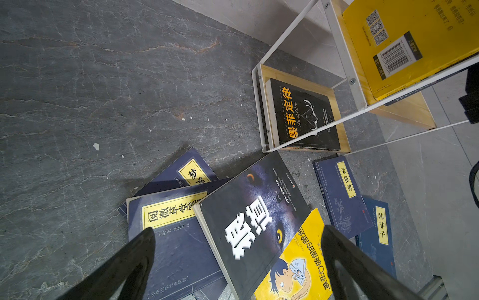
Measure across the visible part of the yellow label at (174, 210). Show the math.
Physical size ~ 3.0 cm
Edges: (172, 199), (177, 221)
Size in pixels = sqrt((177 - 172)**2 + (221 - 199)**2) = 23 px
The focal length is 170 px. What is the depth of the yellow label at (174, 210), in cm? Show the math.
Depth = focal length * physical size / size in pixels = 170 * 3.0 / 23 = 22.2 cm
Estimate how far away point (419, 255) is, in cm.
57.3
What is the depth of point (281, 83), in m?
0.39
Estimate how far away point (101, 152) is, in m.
0.23
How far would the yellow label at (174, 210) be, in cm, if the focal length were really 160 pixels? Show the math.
Depth = focal length * physical size / size in pixels = 160 * 3.0 / 23 = 20.9 cm
